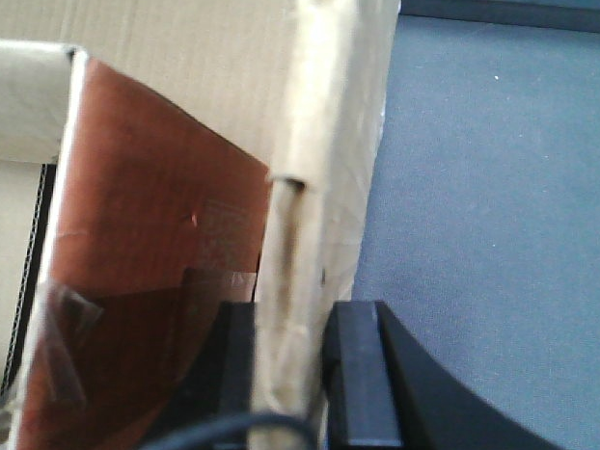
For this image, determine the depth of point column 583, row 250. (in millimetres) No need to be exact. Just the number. 541
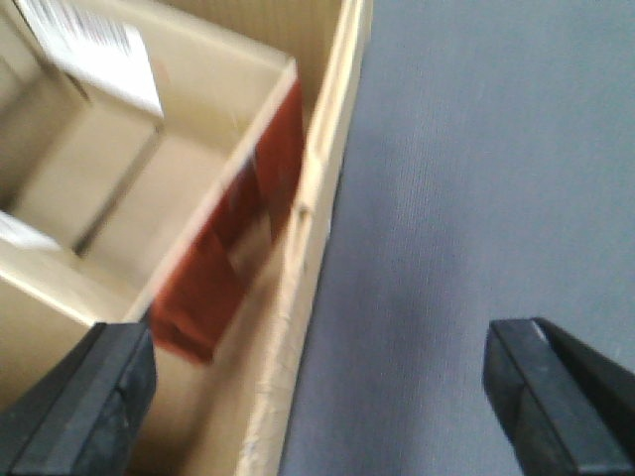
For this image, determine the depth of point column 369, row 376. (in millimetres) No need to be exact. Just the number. 348
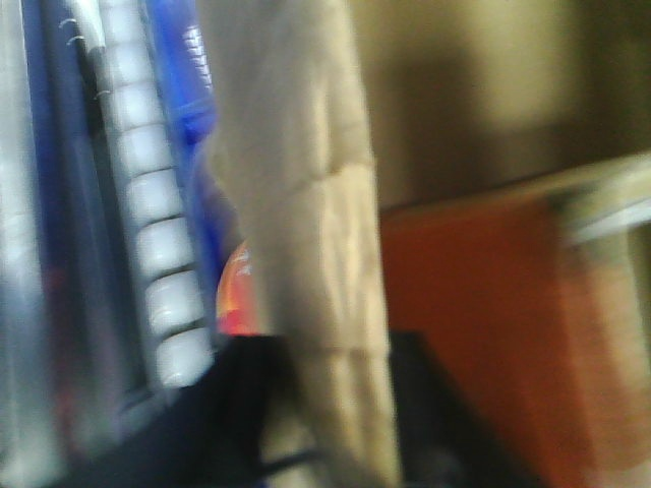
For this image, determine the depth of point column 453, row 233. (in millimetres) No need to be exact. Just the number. 276
